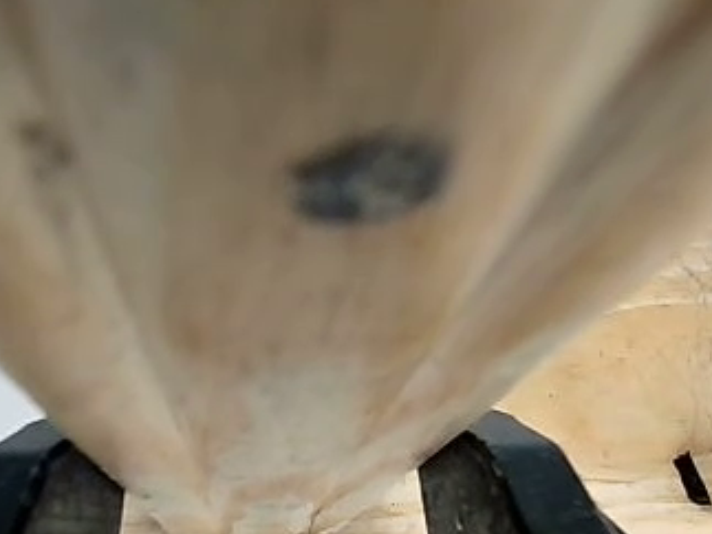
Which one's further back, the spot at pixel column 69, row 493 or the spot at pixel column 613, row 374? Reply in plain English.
Between the spot at pixel column 69, row 493 and the spot at pixel column 613, row 374, the greater distance from the camera belongs to the spot at pixel column 613, row 374.
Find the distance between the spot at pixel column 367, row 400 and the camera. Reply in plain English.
Along the camera's viewing axis, the spot at pixel column 367, row 400 is 63 millimetres out.
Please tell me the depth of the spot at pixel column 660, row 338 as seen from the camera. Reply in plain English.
The spot at pixel column 660, row 338 sits 186 millimetres from the camera.
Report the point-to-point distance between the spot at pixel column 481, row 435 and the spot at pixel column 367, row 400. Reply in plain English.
As the crow flies, the spot at pixel column 481, row 435 to the spot at pixel column 367, row 400 is 20 millimetres.
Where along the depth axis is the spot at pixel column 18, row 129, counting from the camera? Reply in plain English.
The spot at pixel column 18, row 129 appears at a camera distance of 39 millimetres.
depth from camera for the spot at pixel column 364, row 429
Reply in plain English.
The camera is separated from the spot at pixel column 364, row 429 by 68 millimetres.
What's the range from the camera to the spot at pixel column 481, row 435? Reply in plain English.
The distance between the lens and the spot at pixel column 481, row 435 is 76 millimetres.
